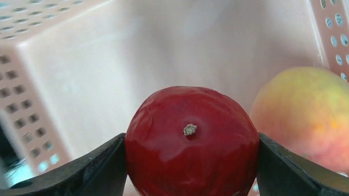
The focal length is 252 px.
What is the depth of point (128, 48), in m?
0.234
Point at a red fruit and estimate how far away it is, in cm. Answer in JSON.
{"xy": [192, 150], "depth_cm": 10.6}
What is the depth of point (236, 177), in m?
0.112
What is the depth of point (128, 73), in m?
0.239
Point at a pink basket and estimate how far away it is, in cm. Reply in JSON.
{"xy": [117, 51], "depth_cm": 23.6}
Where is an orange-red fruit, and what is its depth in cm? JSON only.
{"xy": [311, 117], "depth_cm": 15.2}
